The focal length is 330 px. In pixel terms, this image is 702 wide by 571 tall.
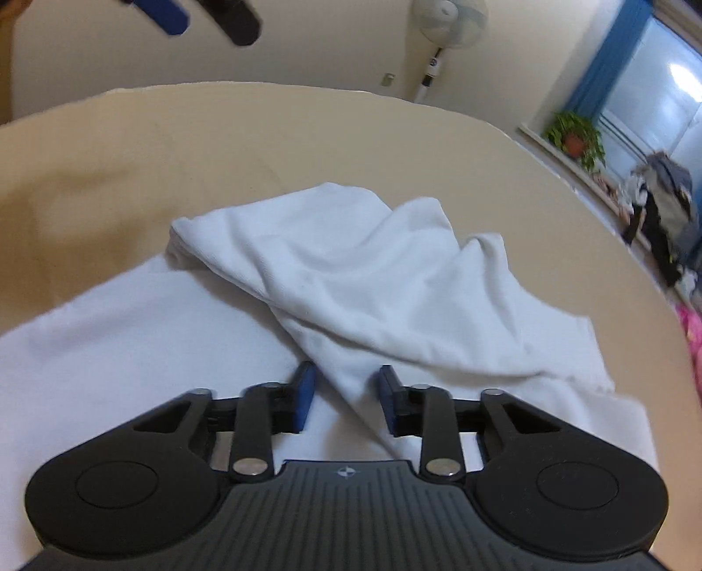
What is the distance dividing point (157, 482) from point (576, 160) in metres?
2.237

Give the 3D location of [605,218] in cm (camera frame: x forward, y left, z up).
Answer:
(129.8, -132.2, 40.0)

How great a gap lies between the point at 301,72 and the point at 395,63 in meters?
0.604

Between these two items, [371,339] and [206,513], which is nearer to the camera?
[206,513]

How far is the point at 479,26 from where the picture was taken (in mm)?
1137

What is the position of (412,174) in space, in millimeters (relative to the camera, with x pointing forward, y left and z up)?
(412, -81, 161)

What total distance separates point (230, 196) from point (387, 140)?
31.2cm

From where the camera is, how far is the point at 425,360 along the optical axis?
13.9cm

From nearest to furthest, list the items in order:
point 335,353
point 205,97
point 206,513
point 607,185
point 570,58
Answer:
point 206,513, point 335,353, point 205,97, point 570,58, point 607,185

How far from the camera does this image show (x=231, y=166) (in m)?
0.280

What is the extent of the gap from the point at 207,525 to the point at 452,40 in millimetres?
1904

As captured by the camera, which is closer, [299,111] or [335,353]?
[335,353]

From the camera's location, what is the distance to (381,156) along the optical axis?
417mm

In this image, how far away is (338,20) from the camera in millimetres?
1151

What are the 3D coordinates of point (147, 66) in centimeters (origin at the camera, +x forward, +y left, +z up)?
(83.3, 77.1, 86.3)

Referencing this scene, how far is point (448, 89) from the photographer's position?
1.619 metres

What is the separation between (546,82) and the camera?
1.257 m

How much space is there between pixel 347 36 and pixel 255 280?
169.7cm

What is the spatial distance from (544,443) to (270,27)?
1.563 m

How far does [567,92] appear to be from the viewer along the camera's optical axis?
4.720 feet

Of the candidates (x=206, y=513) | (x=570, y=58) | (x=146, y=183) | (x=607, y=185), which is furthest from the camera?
(x=607, y=185)

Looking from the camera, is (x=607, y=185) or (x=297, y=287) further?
(x=607, y=185)

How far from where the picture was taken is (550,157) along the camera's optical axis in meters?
1.430
